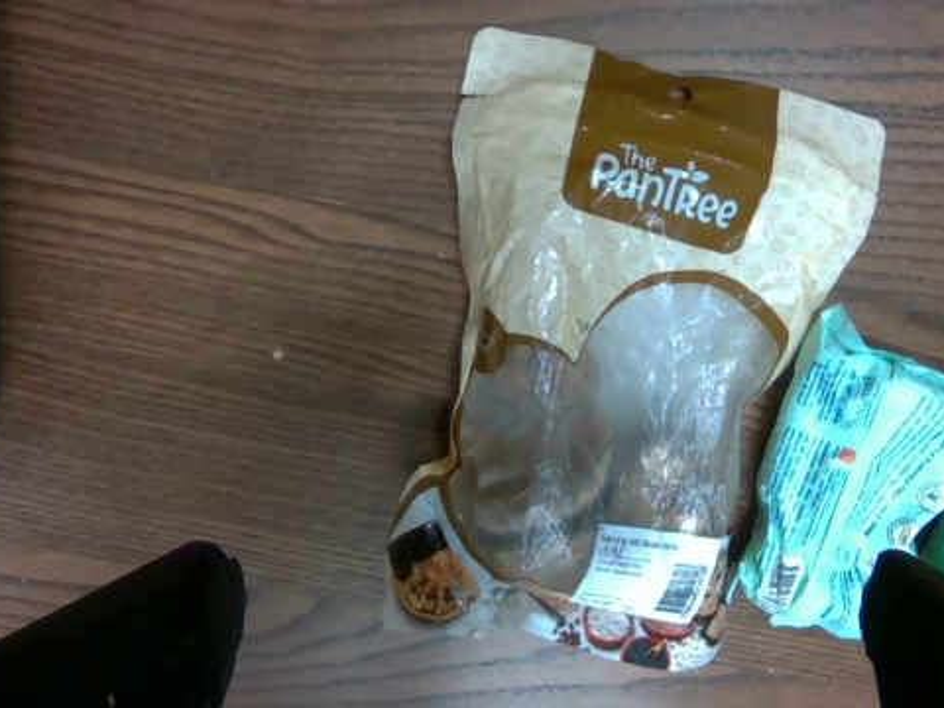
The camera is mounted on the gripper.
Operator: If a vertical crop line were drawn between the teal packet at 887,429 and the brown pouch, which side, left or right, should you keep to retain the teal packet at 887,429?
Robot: right
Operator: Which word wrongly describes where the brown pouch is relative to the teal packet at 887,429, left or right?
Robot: right
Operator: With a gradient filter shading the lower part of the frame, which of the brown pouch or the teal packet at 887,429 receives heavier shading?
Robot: the teal packet
